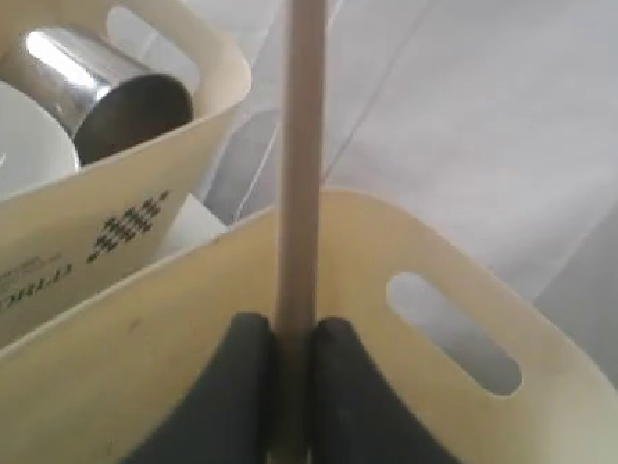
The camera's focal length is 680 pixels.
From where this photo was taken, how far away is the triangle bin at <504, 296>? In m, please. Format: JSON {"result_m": 0.343}
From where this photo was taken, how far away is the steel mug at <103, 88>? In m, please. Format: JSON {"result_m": 0.357}
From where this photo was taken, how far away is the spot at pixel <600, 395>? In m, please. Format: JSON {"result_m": 0.319}
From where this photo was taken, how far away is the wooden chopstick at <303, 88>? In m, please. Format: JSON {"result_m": 0.106}
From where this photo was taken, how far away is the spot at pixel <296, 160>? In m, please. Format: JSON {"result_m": 0.108}
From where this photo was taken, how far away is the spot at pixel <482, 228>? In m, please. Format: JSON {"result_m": 0.462}
